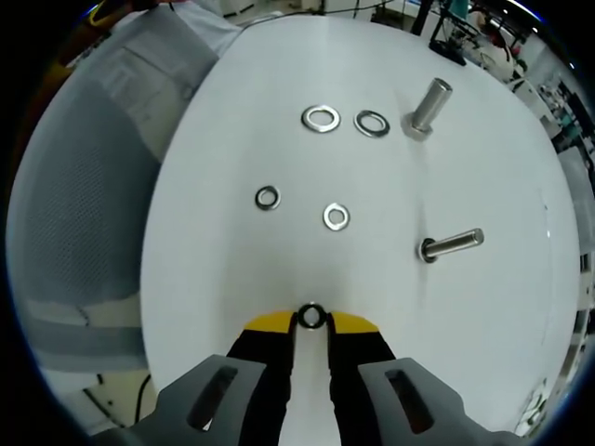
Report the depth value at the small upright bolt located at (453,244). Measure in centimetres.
Roughly 9.4cm.
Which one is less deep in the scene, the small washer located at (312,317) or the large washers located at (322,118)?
Looks like the small washer.
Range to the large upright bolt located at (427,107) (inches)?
About 4.9in.
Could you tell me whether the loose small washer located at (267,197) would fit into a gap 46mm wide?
yes
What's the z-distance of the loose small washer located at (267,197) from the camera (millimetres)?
That's 143mm.
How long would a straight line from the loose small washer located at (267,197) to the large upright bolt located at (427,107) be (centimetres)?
Roughly 15.9cm.
